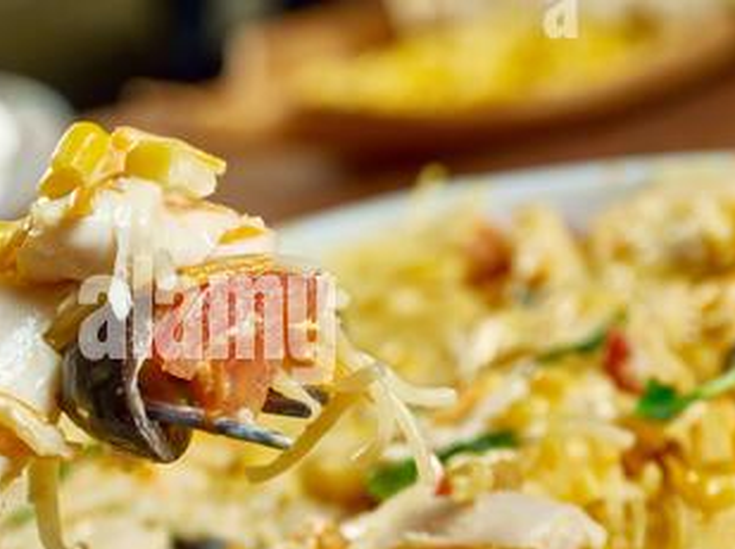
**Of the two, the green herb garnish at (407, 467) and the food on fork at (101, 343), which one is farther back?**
That's the green herb garnish.

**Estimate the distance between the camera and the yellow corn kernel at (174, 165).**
9.3 in from the camera.

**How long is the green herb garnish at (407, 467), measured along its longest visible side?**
0.8 in or so.

